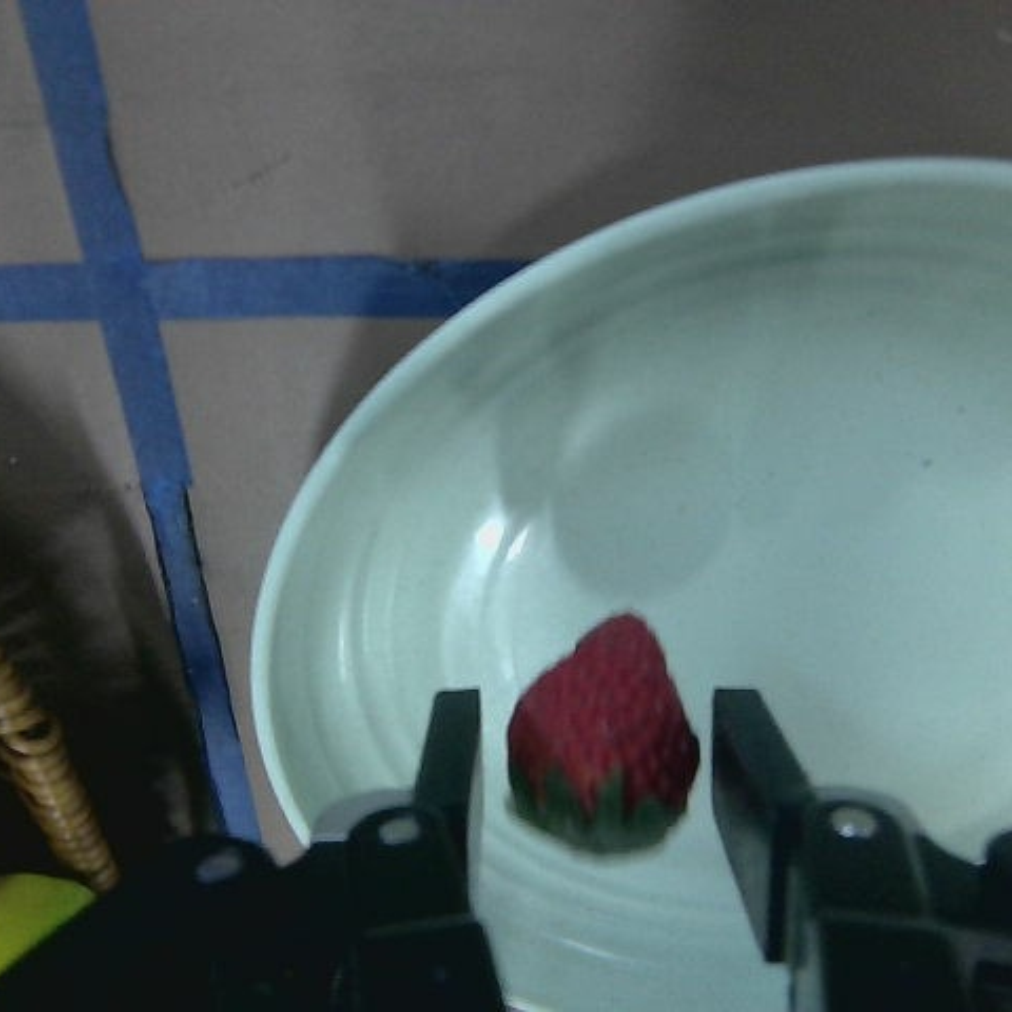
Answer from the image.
Find the true width of the berry.
a: 1.7 centimetres
b: 2.9 centimetres
b: 2.9 centimetres
